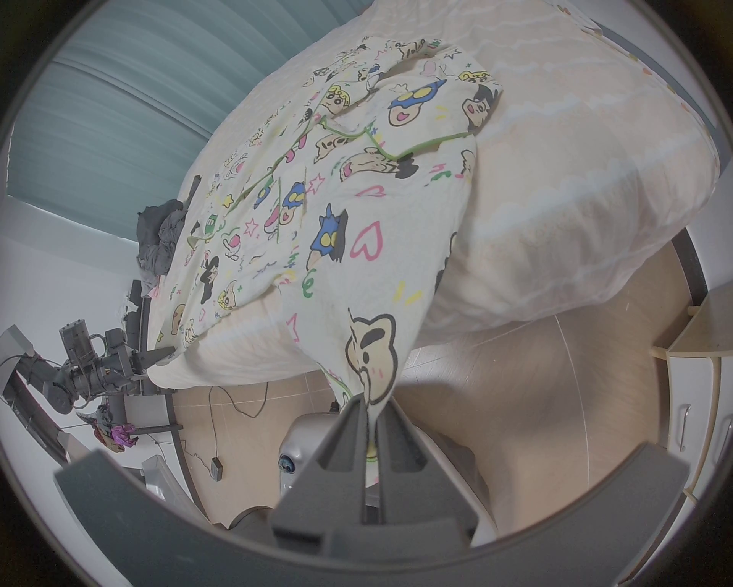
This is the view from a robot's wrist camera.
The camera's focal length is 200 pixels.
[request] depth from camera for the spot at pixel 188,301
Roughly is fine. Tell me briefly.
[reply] The camera is separated from the spot at pixel 188,301 by 27 centimetres.
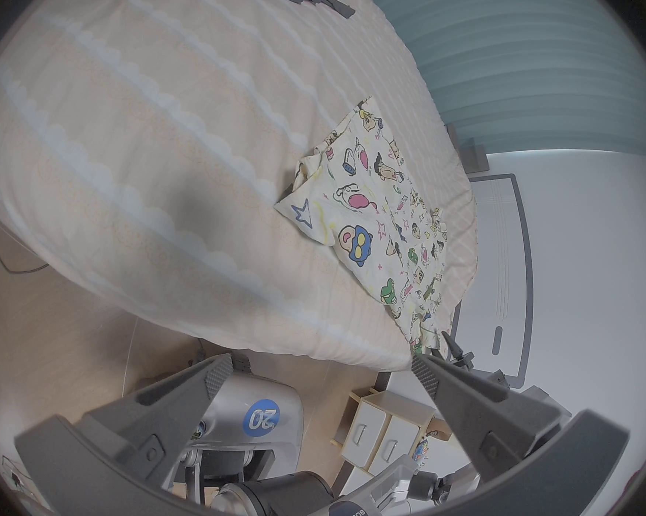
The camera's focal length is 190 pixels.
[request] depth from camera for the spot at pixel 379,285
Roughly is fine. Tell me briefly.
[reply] The camera is separated from the spot at pixel 379,285 by 27 centimetres.
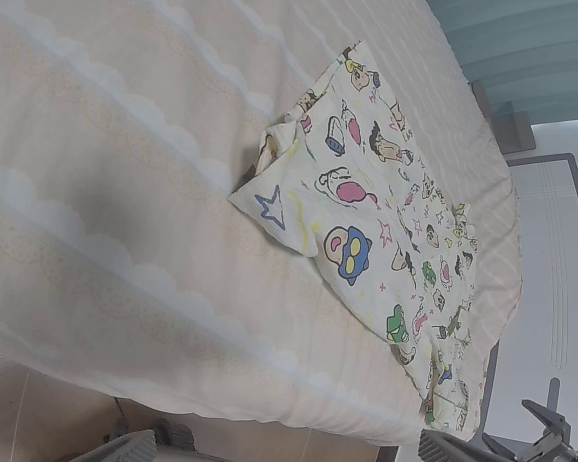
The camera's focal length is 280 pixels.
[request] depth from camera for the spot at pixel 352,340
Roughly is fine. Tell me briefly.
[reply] The camera is separated from the spot at pixel 352,340 by 25 centimetres.
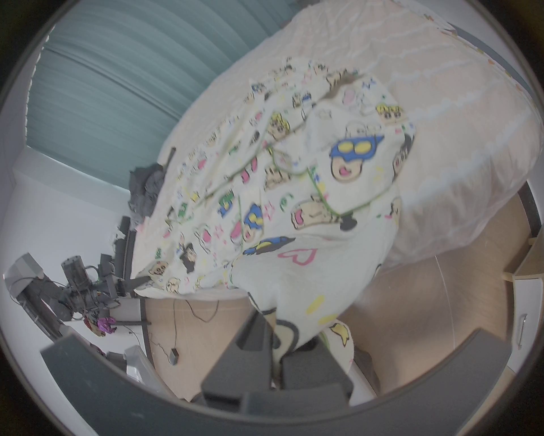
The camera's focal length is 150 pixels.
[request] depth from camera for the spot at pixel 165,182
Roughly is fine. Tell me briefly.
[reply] The camera is separated from the spot at pixel 165,182 by 61 centimetres.
